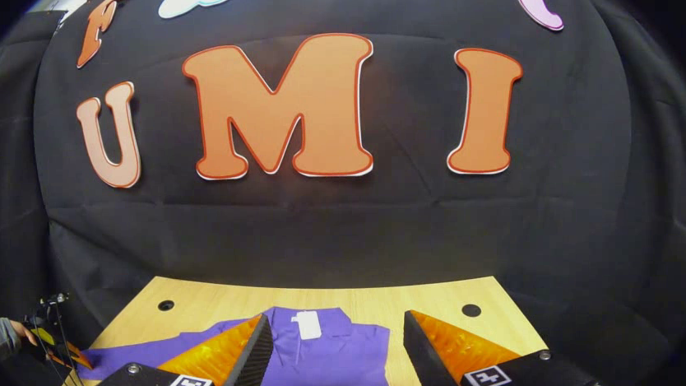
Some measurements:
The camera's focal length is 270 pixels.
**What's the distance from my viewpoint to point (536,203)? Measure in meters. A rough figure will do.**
It's roughly 0.54 m from the lens.

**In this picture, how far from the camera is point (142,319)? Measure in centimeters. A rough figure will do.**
Approximately 49 cm.

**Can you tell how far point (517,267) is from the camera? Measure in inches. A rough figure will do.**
26 in or so.

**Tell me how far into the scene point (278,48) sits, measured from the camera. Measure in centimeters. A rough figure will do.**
I'd estimate 38 cm.

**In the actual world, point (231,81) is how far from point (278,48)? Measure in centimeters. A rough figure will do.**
Around 10 cm.

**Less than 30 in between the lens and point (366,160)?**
Yes

